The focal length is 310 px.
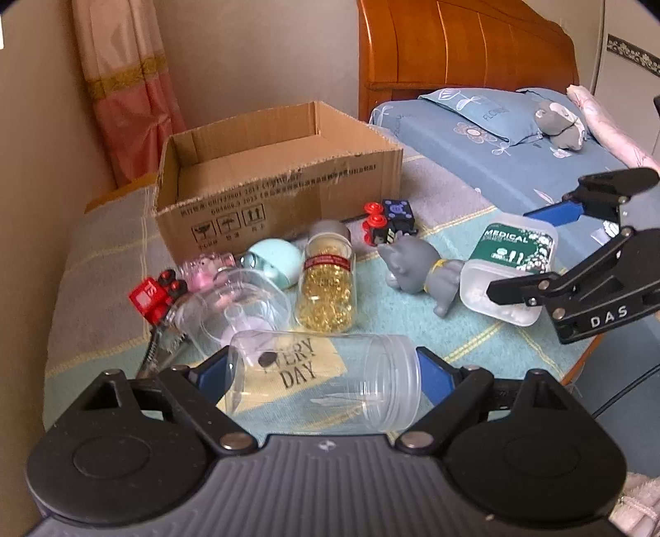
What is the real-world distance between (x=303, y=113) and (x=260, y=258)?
1.029 feet

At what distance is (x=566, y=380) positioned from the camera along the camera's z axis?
19.0 cm

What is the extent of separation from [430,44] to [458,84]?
9.23 inches

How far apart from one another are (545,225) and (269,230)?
9.69 inches

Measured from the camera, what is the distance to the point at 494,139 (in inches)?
31.37

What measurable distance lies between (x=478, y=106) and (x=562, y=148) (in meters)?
0.360

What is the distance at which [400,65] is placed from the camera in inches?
36.38

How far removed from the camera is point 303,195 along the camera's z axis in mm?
281

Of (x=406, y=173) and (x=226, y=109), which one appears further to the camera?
(x=226, y=109)

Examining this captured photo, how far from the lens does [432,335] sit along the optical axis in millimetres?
235

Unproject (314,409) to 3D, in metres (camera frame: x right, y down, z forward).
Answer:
(-0.005, 0.055, 0.120)

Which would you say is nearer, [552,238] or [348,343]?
[348,343]

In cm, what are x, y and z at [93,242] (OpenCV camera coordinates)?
(-32.2, -4.8, 33.2)

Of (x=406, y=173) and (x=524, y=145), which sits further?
(x=524, y=145)

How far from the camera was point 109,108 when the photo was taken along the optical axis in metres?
0.542

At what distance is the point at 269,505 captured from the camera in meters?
0.041

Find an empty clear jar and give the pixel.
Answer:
(322, 378)

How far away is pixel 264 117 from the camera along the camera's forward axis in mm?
435
